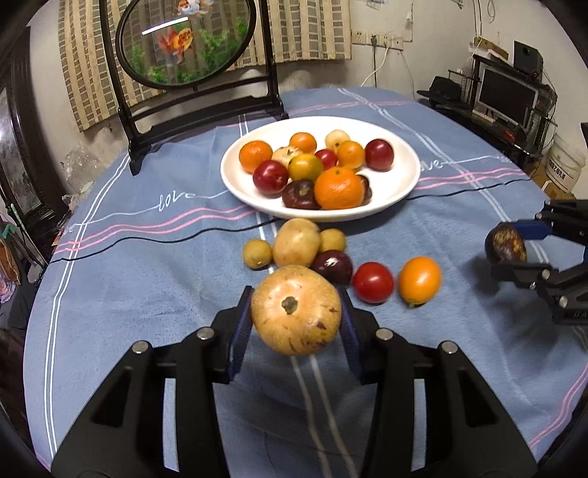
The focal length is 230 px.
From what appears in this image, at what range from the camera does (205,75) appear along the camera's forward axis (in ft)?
1.183

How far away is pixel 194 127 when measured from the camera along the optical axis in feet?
1.409

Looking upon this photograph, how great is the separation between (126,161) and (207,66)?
282mm

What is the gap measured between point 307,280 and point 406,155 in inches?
9.94

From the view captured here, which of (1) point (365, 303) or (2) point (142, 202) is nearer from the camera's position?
(1) point (365, 303)

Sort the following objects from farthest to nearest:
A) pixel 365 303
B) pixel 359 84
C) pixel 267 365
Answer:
pixel 359 84 → pixel 365 303 → pixel 267 365

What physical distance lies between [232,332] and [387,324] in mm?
121

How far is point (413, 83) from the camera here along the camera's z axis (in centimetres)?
101.6

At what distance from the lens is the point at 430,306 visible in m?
0.153

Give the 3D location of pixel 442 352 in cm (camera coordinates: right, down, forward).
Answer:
(5.4, 4.3, 6.1)

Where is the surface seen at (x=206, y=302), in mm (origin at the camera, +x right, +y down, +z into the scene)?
(-70, 56, 166)

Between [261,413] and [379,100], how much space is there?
64.1cm

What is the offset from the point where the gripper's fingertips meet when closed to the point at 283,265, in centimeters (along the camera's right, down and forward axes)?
(-0.8, -1.0, 4.4)

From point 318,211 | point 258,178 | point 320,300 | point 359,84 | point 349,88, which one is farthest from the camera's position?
point 359,84

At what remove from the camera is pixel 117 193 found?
313 millimetres

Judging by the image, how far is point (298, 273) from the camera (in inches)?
4.21

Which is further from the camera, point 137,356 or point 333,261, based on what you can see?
point 333,261

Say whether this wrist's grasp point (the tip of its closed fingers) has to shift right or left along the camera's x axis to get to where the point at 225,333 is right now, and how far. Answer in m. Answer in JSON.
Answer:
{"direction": "left", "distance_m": 0.027}

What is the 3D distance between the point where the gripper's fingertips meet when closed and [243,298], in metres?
0.034

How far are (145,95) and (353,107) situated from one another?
0.904 m

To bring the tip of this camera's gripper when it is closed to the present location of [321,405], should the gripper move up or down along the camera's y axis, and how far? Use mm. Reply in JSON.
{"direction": "down", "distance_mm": 75}

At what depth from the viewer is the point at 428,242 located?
196 mm

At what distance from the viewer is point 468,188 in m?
0.246

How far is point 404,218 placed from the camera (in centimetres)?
22.0

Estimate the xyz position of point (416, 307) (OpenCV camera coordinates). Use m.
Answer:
(0.099, 0.060, 0.155)

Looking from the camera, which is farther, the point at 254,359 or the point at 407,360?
the point at 254,359

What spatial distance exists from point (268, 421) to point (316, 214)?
16.2 centimetres
